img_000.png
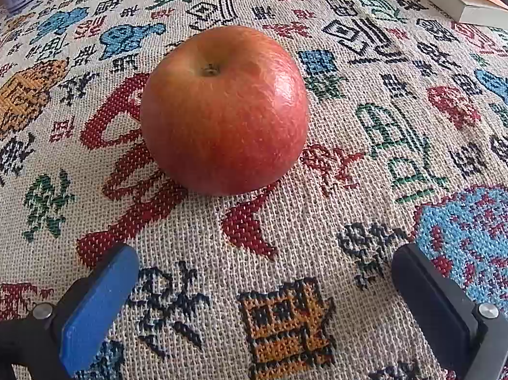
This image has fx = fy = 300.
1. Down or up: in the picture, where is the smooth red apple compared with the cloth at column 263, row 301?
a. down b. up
b
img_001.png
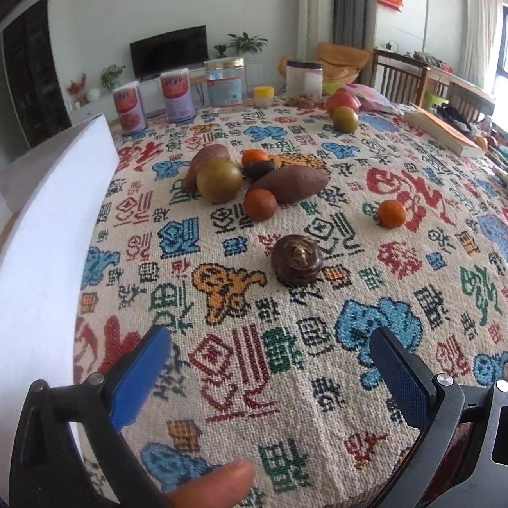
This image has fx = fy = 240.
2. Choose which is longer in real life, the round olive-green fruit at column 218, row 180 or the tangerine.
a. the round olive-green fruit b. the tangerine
a
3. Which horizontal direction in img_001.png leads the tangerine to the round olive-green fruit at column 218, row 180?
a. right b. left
b
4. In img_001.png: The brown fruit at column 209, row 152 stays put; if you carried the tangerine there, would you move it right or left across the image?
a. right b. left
b
